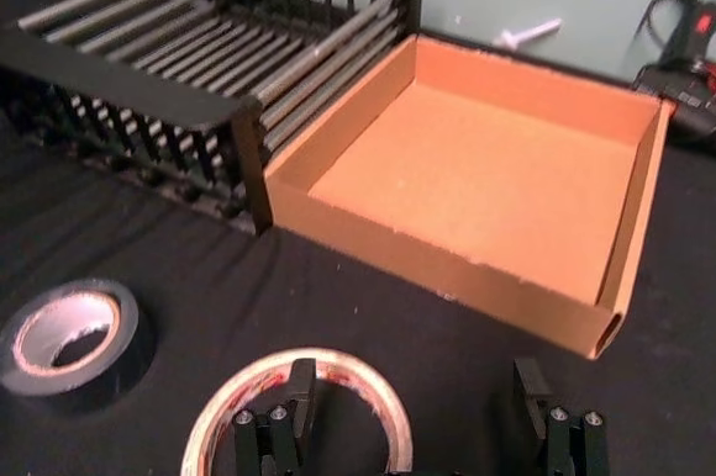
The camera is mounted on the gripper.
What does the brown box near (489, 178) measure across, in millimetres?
202mm
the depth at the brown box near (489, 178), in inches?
13.2in
